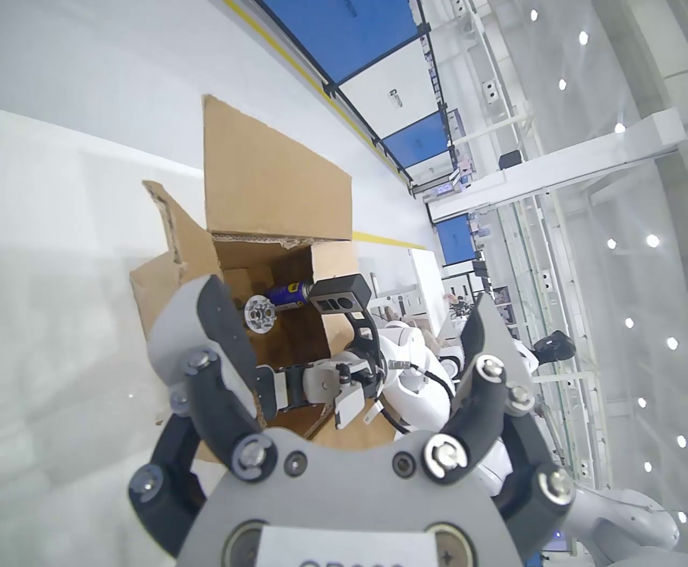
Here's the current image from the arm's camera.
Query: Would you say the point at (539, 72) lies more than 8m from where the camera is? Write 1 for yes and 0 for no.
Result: 0
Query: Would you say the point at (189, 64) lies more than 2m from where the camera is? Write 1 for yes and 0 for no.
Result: 0
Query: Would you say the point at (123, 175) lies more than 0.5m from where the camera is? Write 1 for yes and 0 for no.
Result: 0
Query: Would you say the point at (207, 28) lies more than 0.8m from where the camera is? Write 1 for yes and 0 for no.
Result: 1
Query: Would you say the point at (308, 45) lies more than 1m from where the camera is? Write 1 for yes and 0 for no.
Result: 1
